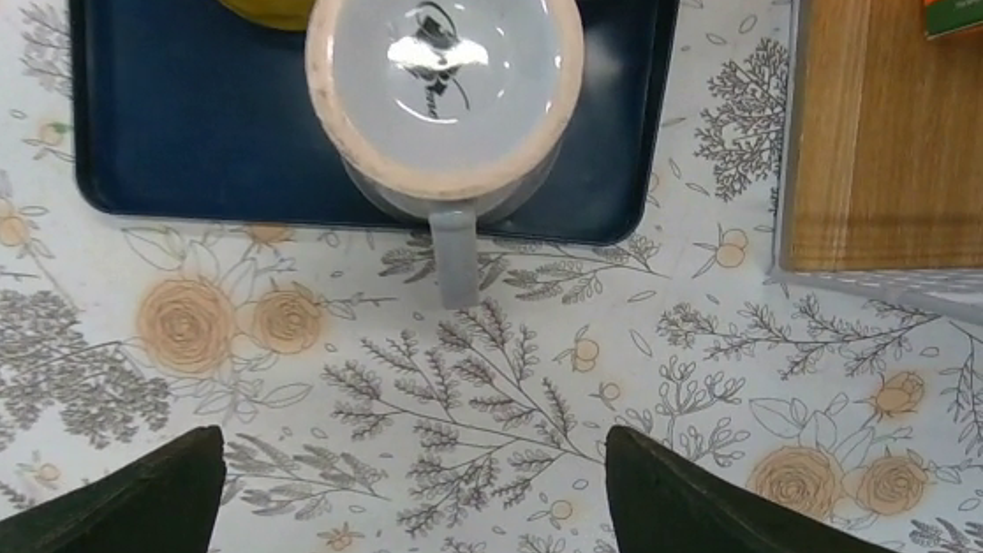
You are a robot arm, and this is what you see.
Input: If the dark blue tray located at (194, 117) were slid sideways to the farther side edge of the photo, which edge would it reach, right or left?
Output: right
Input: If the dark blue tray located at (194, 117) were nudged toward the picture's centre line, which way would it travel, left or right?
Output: right
